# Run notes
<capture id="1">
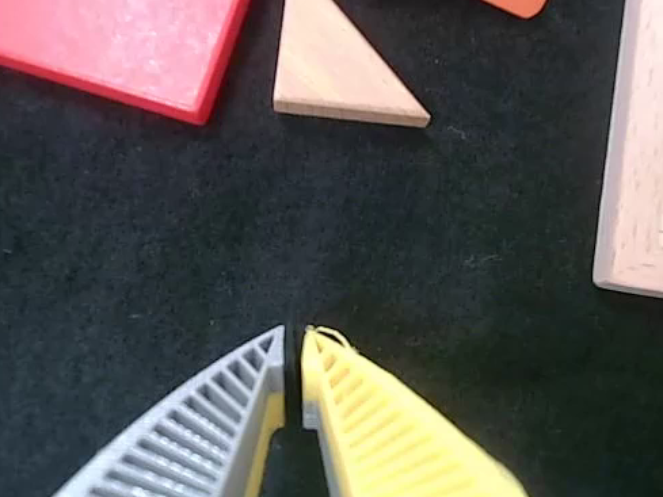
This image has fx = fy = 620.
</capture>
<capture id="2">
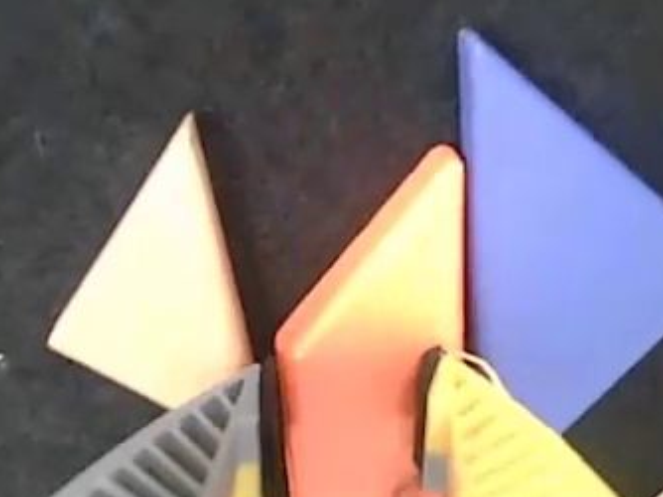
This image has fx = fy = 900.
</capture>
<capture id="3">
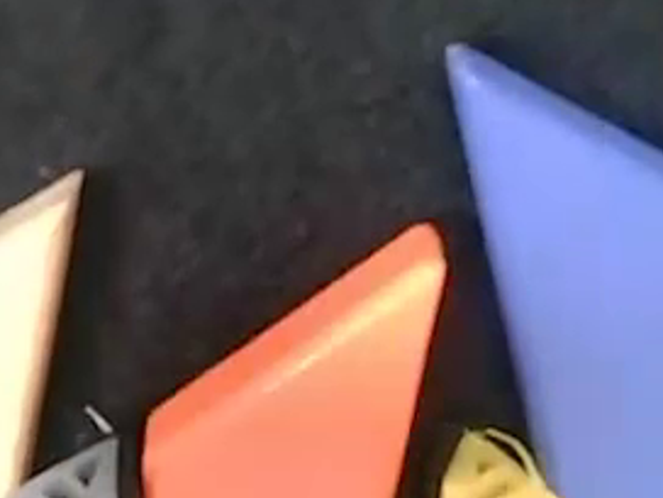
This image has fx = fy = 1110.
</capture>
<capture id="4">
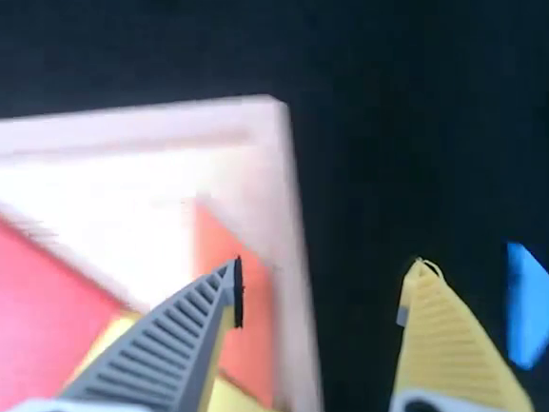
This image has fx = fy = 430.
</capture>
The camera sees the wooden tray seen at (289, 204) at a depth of 151 millimetres.
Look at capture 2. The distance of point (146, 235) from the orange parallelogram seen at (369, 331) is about 31 millimetres.
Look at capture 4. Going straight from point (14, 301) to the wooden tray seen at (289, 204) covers 92 millimetres.
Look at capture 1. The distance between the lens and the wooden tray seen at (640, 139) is 137 millimetres.
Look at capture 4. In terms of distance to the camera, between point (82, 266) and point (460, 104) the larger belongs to point (460, 104).
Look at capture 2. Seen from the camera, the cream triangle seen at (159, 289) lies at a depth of 118 millimetres.
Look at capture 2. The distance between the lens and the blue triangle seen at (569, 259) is 113 millimetres.
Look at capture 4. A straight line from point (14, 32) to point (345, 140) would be 112 millimetres long.
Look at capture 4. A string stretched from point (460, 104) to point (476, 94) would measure 7 millimetres.
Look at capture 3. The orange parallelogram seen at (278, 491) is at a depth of 106 millimetres.
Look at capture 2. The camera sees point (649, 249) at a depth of 113 millimetres.
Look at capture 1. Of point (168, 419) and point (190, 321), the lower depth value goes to point (168, 419).
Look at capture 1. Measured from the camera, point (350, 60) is 148 millimetres away.
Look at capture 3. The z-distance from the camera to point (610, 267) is 97 millimetres.
